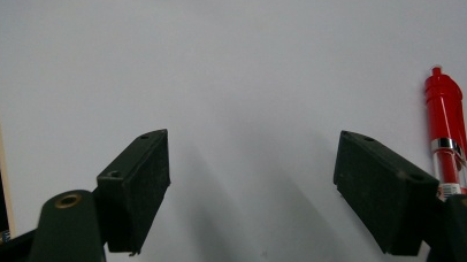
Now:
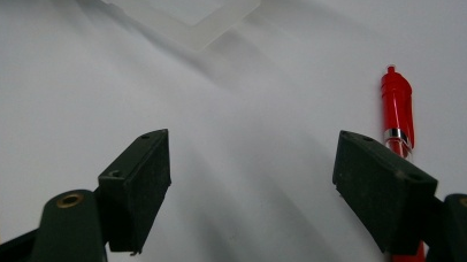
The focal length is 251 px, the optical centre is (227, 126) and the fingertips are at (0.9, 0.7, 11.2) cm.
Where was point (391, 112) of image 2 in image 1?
[440, 119]
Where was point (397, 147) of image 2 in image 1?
[447, 159]
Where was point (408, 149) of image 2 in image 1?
[462, 162]
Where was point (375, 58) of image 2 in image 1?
[417, 57]
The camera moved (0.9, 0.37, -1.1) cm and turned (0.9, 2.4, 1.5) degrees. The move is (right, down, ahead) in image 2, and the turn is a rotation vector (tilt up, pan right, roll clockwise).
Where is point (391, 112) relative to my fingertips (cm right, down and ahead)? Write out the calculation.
Match in image 1: (440, 119)
Lens distortion: small
With the camera's turn undone = (440, 119) rotated by (-0.9, -2.4, -1.5) degrees = (422, 118)
Disparity in x = 422 - 391 = 31 px
Pixels from centre = 422 - 227 = 195 px
Depth = (focal length * move right - pixels from centre * move ahead) / disparity = (251 * 0.9 - 195 * (-1.1)) / 31 = (225.9 - (-214.5)) / 31 = 440.4 / 31 = 14.2 cm
Right of the camera = (x - centre x) * depth / focal length = (391 - 227) * 14.2 / 251 = 9.3 cm
Down from the camera = (y - centre y) * depth / focal length = (112 - 126) * 14.2 / 251 = -0.8 cm
Offset = (right, down, depth) - fingertips = (9.3, -0.8, 14.2) - (0.9, 0.7, 11.2) = (8.4, -1.5, 3.0) cm
Between the fingers? no
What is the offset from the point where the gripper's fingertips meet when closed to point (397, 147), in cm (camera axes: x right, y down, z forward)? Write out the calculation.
Match in image 1: (447, 159)
Lens distortion: small
With the camera's turn undone = (447, 159) rotated by (-0.9, -2.4, -1.5) degrees = (430, 156)
Disparity in x = 430 - 397 = 33 px
Pixels from centre = 430 - 227 = 203 px
Depth = (focal length * move right - pixels from centre * move ahead) / disparity = (251 * 0.9 - 203 * (-1.1)) / 33 = (225.9 - (-223.3)) / 33 = 449.2 / 33 = 13.6 cm
Right of the camera = (x - centre x) * depth / focal length = (397 - 227) * 13.6 / 251 = 9.2 cm
Down from the camera = (y - centre y) * depth / focal length = (147 - 126) * 13.6 / 251 = 1.1 cm
Offset = (right, down, depth) - fingertips = (9.2, 1.1, 13.6) - (0.9, 0.7, 11.2) = (8.3, 0.4, 2.4) cm
Between the fingers? no
